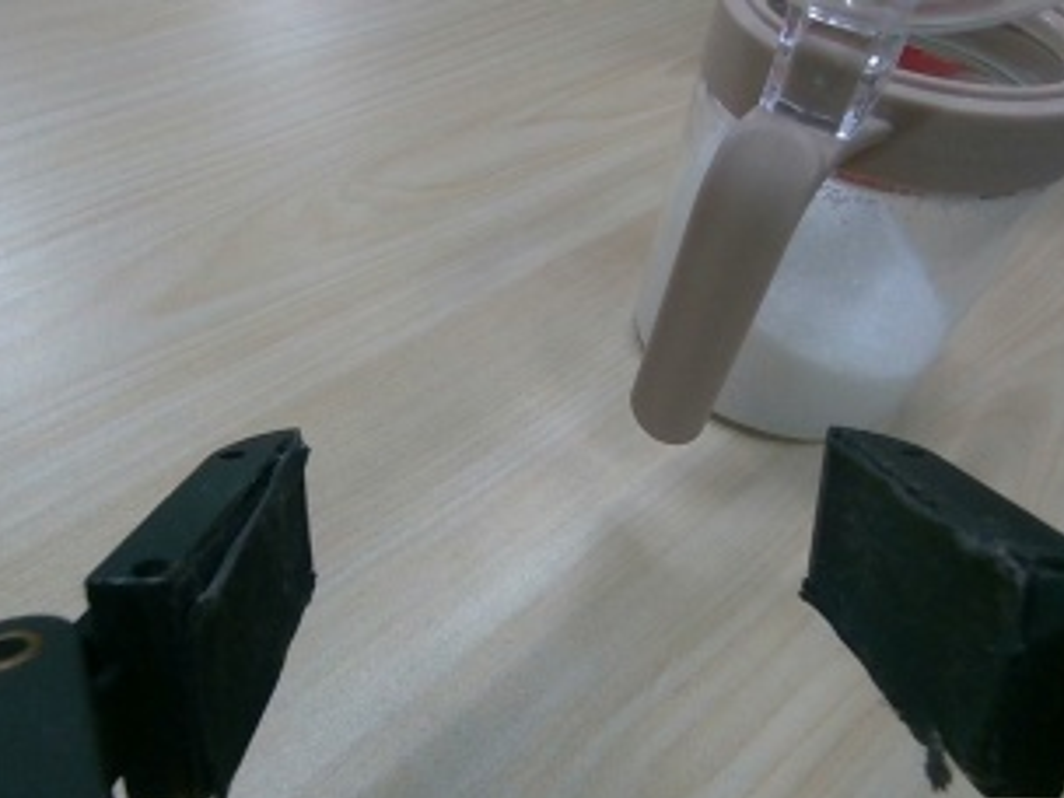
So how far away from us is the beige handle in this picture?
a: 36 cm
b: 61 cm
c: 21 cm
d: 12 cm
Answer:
d
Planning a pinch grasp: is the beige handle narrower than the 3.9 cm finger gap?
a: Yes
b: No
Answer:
a
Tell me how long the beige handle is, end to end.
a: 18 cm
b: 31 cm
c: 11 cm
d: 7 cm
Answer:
d
